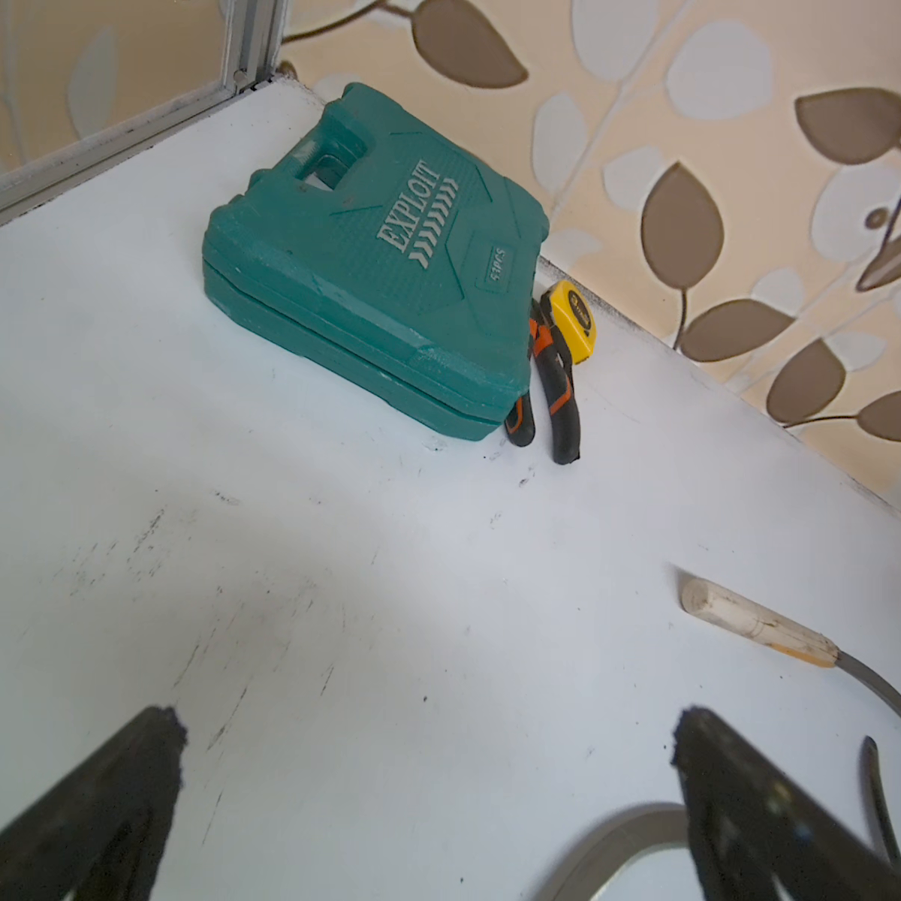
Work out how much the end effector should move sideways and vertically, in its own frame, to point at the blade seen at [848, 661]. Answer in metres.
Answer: The gripper should go 0.324 metres to the right and 0.225 metres down.
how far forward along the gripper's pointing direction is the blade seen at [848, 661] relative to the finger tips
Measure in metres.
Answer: 0.214 metres.
